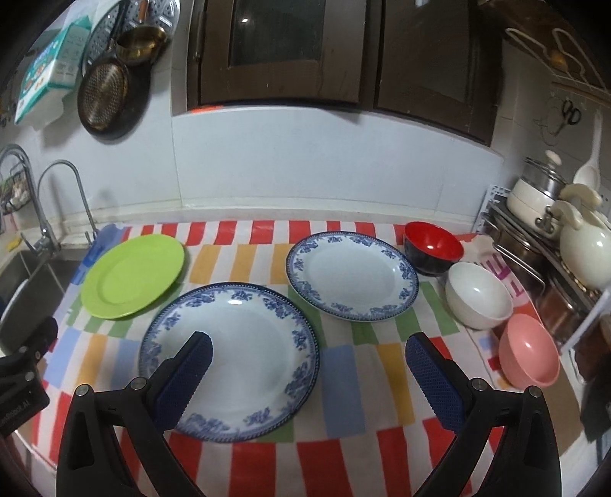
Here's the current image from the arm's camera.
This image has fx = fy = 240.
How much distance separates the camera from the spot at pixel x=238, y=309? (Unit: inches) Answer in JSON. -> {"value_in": 12.0}
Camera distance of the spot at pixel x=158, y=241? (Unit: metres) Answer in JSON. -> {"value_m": 0.396}
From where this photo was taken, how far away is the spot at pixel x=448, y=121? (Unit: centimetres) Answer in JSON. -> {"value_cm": 41.7}
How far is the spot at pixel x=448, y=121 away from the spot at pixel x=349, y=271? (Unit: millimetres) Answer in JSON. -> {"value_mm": 446}
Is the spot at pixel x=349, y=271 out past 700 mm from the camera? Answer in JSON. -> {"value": false}
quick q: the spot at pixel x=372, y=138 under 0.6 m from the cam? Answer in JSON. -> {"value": true}
